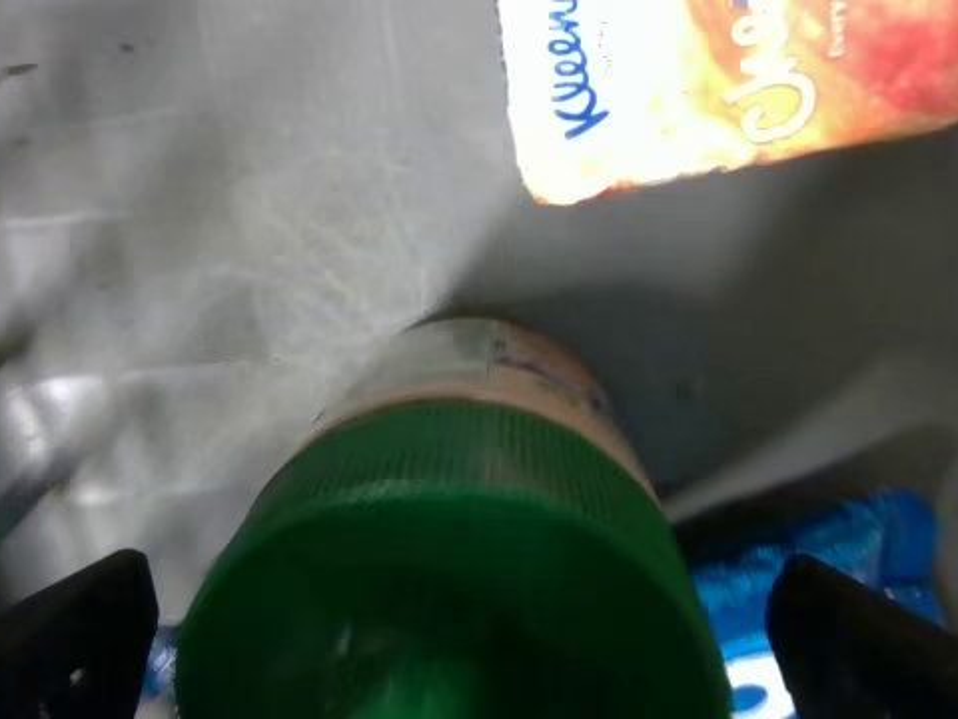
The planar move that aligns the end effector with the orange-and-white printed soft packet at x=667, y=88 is 35 mm right and 66 mm up.
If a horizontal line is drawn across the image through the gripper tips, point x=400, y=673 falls below it.
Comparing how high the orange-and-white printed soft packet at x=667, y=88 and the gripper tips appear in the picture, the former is higher.
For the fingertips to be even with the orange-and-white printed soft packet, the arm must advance 43 mm.
